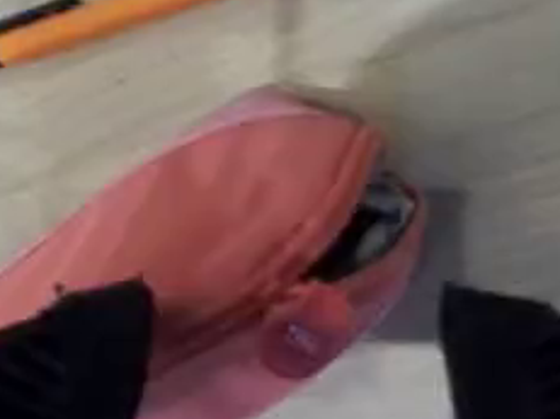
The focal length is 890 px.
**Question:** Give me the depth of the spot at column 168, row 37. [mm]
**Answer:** Its depth is about 286 millimeters.

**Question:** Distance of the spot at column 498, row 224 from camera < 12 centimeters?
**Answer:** no

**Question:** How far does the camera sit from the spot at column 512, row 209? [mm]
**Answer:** 274 millimeters or so.

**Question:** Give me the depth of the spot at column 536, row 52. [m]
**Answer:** About 0.261 meters.

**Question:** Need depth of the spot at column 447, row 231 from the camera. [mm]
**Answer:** Close to 280 millimeters.

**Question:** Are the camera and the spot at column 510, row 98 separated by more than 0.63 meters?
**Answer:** no

